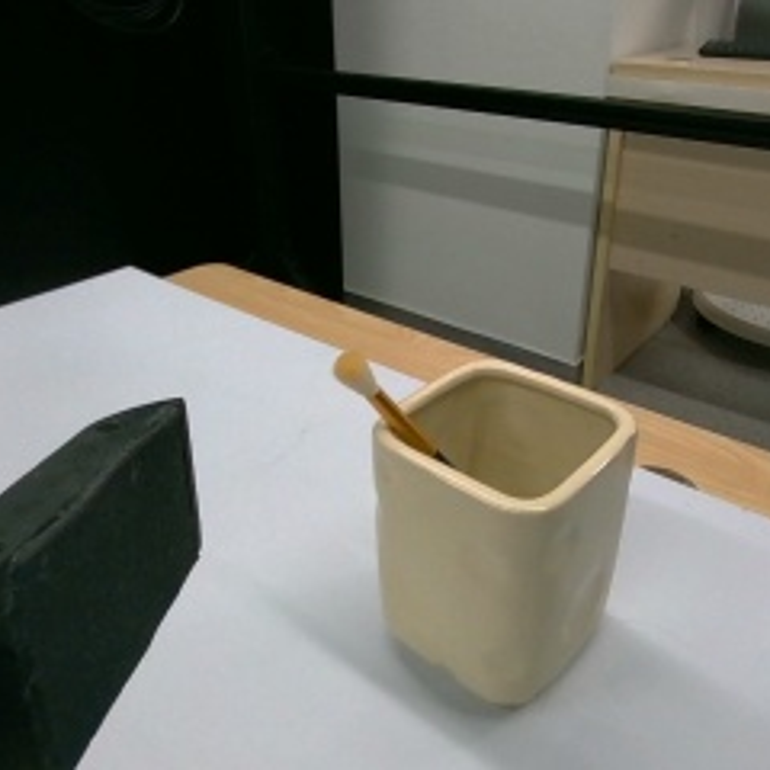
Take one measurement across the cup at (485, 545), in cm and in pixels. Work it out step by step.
Physical size ~ 12.8 cm
Edges: (462, 685), (517, 366)
Size in pixels = sqrt((517 - 462)**2 + (685 - 366)**2) = 324 px
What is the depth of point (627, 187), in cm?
142.7
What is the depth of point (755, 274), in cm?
134.2
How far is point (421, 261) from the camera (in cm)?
179.3
